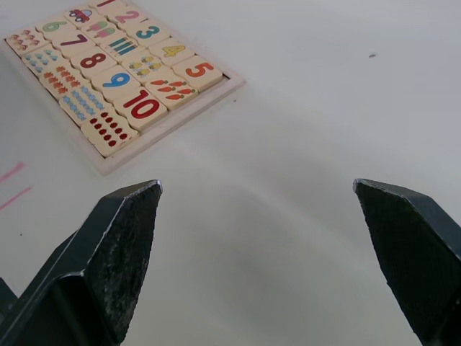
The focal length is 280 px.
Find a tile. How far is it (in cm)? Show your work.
Location: (138, 106)
Opposite edges: (127, 120), (153, 96)
Size in the image = sqrt((153 - 127)^2 + (120 - 96)^2) = 35 px
Actual size: about 2.7 cm
Depth = focal length * actual size / size in the image = 280 * 2.7 / 35 = 21.6 cm
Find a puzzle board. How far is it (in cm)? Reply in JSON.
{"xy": [116, 76], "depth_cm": 22.3}
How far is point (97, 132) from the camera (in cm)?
19.3
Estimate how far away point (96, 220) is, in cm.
6.5
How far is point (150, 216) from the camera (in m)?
0.090
